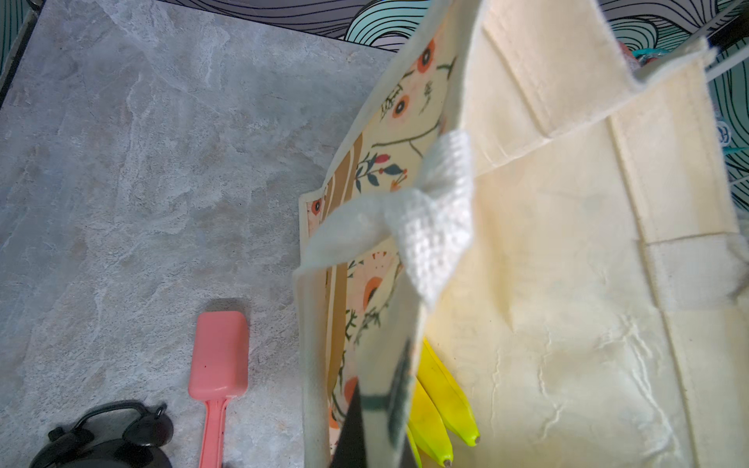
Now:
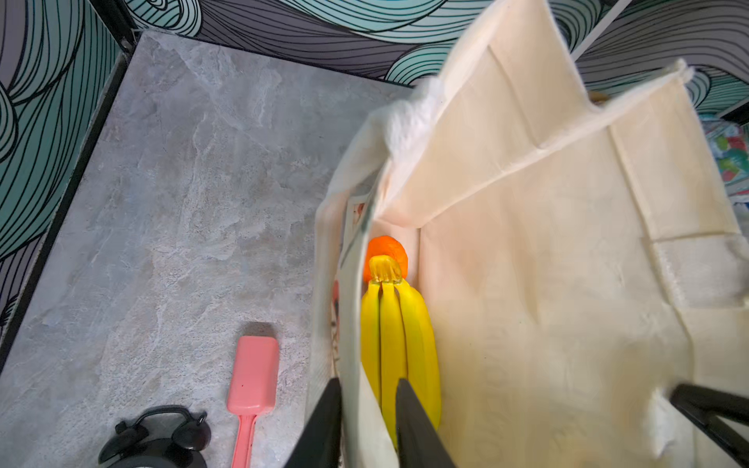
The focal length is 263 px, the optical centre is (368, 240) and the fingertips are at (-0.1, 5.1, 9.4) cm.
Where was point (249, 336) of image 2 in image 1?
[209, 313]
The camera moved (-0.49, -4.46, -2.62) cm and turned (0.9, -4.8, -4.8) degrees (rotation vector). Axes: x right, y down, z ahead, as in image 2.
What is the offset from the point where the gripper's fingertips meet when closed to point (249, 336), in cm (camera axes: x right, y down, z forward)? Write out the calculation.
In image 1: (209, 313)
Lens distortion: small
With the camera's turn undone = (209, 313) rotated by (-0.9, 4.8, 4.8) degrees = (232, 302)
Shift in y = 302 - 336 = -34 px
Pixels from centre = 302 - 240 = 62 px
Depth = (focal length * move down - pixels from centre * move ahead) / shift = (263 * (-4.46) - 62 * (-2.62)) / (-34) = (-1172.98 - (-162.44)) / (-34) = -1010.54 / (-34) = 29.7 cm
Right of the camera ~ -13.5 cm
Down from the camera ~ 10.2 cm
From the fingertips = (right, down, depth) - fingertips = (-13.5, 10.2, 29.7) - (-0.1, 5.1, 9.4) = (-13.4, 5.1, 20.3) cm
Would the fingertips close on that exact spot? no
